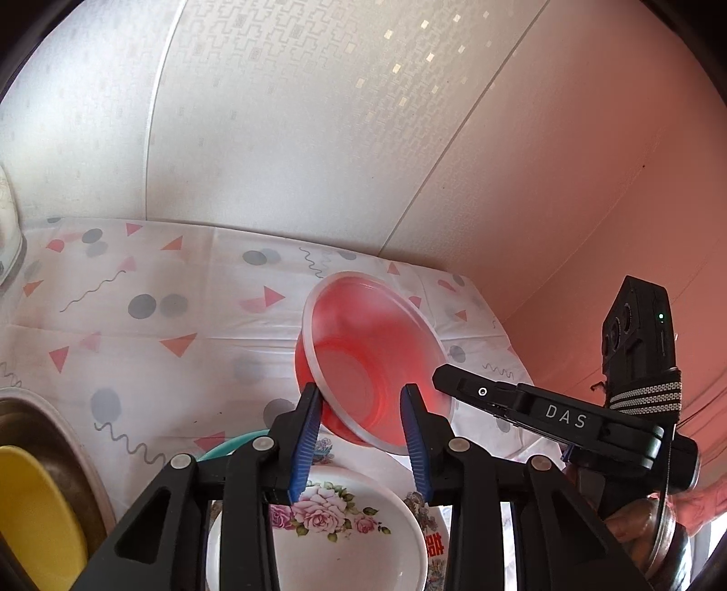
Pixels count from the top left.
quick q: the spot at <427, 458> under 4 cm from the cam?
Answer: no
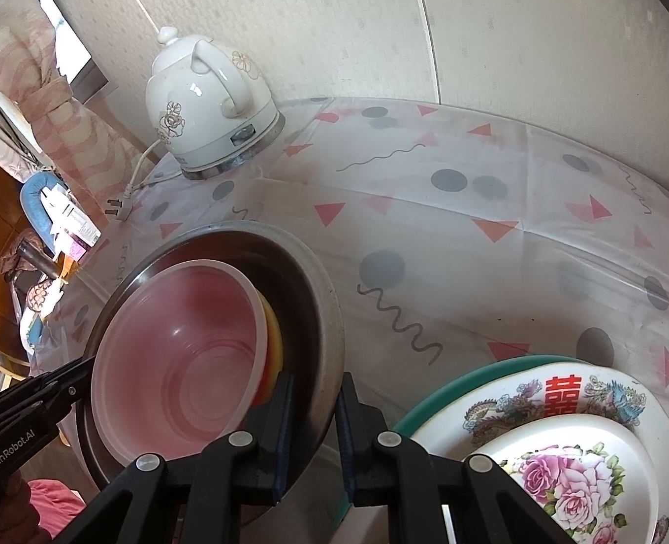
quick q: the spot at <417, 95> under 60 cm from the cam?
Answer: yes
